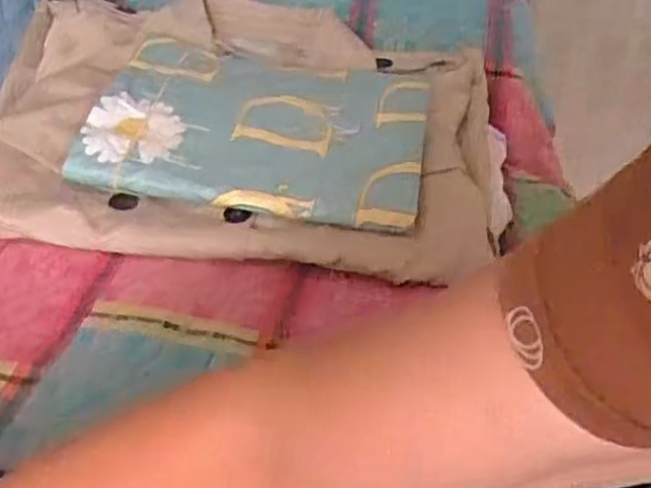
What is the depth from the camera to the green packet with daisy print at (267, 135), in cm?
66.9
